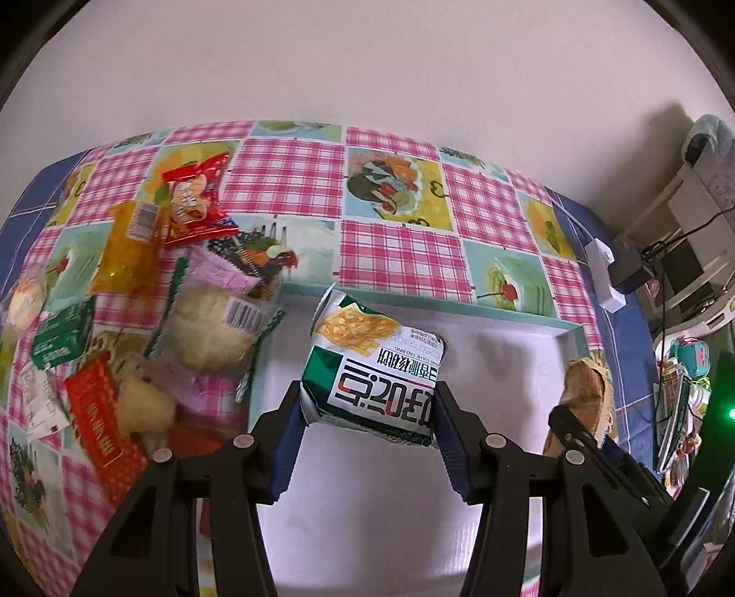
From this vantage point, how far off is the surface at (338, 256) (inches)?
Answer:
9.4 in, roughly.
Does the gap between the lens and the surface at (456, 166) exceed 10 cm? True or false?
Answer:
true
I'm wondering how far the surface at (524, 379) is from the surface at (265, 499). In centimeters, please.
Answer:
My estimate is 23.3 cm.
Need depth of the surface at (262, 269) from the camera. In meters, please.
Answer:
Looks like 0.218 m.
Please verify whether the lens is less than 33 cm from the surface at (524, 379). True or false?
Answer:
true
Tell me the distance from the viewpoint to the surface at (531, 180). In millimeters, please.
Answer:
380 mm, roughly.
